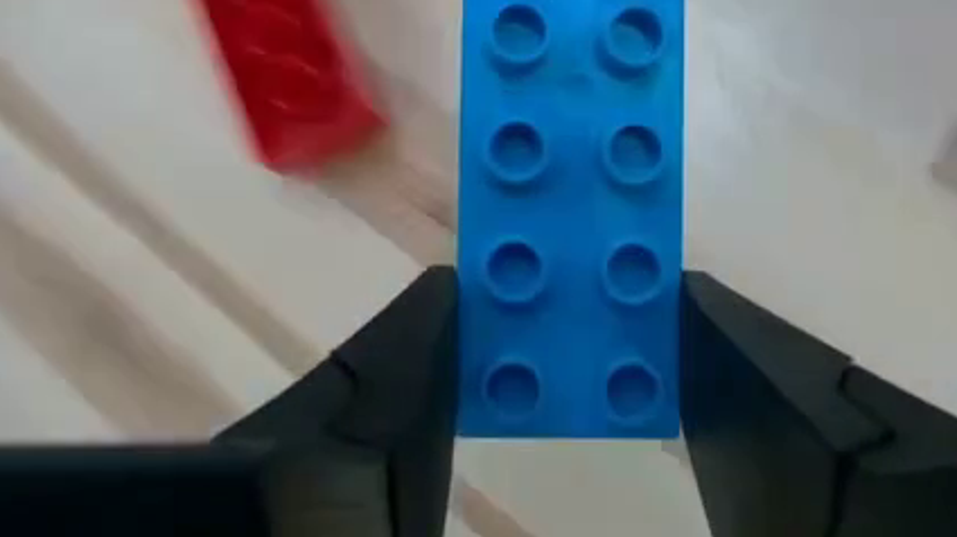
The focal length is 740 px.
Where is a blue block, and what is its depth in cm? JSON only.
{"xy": [572, 141], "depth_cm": 9.6}
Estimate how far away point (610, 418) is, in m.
0.09
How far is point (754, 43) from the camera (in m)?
0.19
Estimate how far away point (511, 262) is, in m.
0.10
